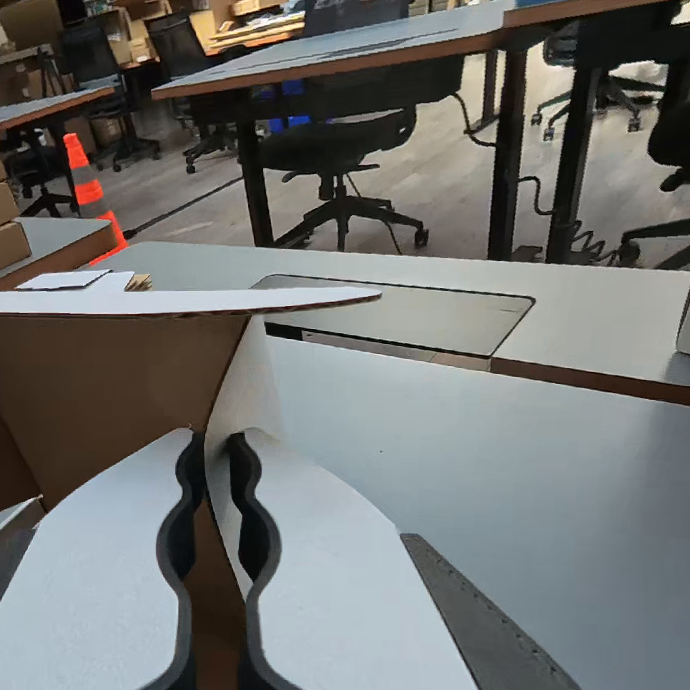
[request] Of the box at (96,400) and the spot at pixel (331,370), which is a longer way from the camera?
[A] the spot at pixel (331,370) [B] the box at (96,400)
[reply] [A] the spot at pixel (331,370)
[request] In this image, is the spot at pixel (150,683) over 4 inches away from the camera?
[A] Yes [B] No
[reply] [B] No
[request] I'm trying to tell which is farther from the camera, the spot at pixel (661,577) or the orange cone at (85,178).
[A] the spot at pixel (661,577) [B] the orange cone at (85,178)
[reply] [B] the orange cone at (85,178)
